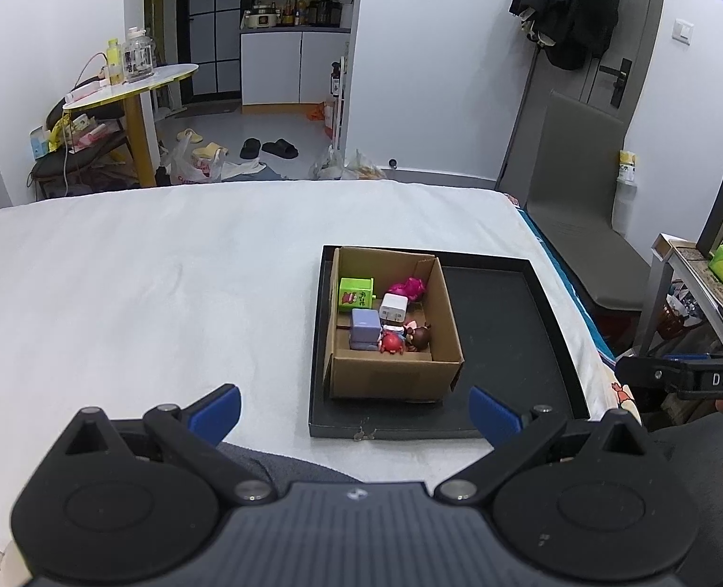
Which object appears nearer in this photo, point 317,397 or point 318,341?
point 317,397

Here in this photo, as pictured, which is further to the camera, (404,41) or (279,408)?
(404,41)

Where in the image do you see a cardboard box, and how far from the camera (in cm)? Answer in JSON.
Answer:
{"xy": [388, 375], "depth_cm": 40.8}

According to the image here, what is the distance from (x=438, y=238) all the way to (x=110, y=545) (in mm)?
780

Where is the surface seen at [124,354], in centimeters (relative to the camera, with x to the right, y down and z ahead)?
(-38.1, 9.6, 47.2)

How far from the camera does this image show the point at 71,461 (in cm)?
5.2

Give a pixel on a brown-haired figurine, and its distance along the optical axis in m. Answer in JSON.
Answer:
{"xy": [419, 337], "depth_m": 0.512}

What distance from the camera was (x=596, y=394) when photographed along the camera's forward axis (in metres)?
0.49

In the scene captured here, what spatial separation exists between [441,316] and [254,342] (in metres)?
0.28

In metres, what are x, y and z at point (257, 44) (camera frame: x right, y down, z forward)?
(-0.787, -1.940, 2.170)

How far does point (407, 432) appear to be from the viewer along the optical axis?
425mm

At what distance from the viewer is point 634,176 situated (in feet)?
2.99

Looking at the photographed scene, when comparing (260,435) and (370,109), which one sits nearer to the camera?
(260,435)

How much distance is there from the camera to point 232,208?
78.3 cm

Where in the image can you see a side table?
[690, 262]

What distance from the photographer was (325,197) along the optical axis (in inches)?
33.18

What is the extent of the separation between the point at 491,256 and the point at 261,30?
102.79 inches

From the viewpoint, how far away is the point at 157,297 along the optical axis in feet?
1.85

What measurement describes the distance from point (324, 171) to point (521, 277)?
1269 millimetres

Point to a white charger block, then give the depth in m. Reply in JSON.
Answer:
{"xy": [394, 306], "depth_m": 0.511}

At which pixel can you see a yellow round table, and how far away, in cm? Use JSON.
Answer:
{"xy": [133, 88], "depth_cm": 86.0}

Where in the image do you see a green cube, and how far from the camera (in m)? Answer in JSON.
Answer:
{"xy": [355, 294], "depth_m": 0.530}

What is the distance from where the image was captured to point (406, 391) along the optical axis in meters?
0.43
